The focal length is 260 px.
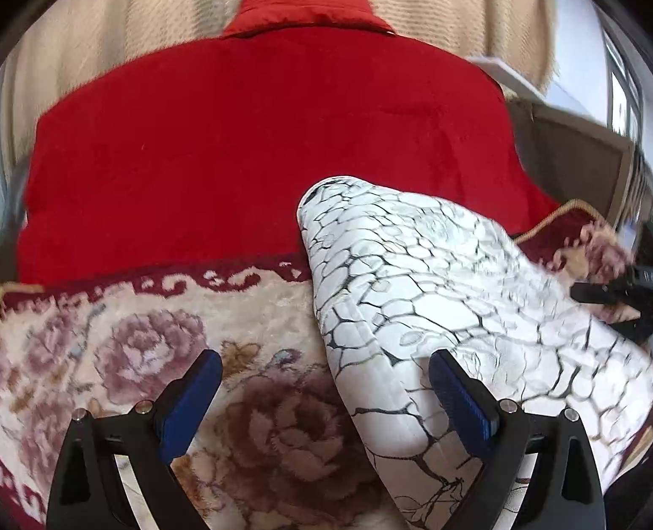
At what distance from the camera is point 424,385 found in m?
0.101

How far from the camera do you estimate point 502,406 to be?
62mm

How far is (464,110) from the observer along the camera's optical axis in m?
0.459

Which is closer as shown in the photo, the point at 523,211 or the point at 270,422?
the point at 270,422

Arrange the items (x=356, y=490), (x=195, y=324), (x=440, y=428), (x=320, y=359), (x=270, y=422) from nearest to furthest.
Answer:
(x=440, y=428), (x=356, y=490), (x=270, y=422), (x=320, y=359), (x=195, y=324)

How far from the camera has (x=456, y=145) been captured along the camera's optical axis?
0.459 meters

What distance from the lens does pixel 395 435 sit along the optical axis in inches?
3.63

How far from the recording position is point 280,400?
0.548 feet

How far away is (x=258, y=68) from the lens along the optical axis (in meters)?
0.412

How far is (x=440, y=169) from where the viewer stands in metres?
0.456

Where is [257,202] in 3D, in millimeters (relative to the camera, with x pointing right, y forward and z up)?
(-116, 419, 106)

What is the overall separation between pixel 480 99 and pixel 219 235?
0.676 metres

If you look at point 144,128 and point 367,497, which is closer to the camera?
point 367,497

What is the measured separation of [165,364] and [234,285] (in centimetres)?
11.9

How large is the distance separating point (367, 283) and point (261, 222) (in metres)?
0.302

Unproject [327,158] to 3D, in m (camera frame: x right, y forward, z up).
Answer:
(0.002, 0.443, 0.194)

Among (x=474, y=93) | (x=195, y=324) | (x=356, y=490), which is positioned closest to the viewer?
(x=356, y=490)

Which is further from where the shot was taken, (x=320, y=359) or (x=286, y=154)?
(x=286, y=154)

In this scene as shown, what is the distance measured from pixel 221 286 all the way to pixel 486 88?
764mm

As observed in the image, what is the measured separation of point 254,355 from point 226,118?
0.440 metres

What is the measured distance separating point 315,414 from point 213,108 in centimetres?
53.3

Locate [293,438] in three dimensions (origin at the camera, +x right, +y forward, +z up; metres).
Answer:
(-0.021, 0.142, -0.113)

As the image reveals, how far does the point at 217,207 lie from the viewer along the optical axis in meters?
0.403
